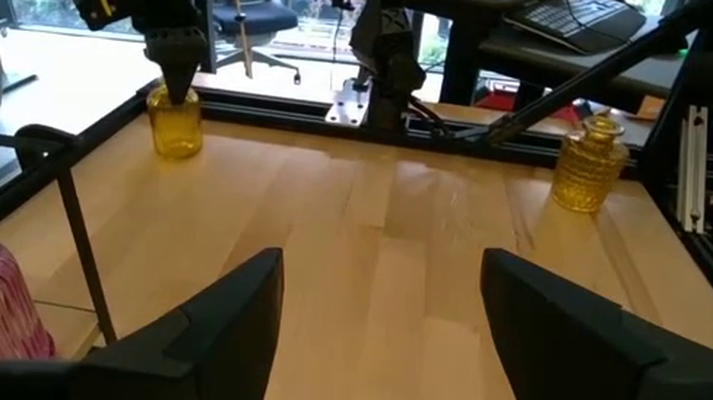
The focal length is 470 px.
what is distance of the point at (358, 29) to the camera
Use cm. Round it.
It's about 59 cm away.
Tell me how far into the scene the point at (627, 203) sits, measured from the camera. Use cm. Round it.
Maybe 59 cm.
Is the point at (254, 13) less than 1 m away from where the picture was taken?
No.
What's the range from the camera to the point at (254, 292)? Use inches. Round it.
Depth: 3 in.
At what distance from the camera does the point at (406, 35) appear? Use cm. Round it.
I'd estimate 58 cm.
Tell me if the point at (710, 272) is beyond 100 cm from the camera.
No.
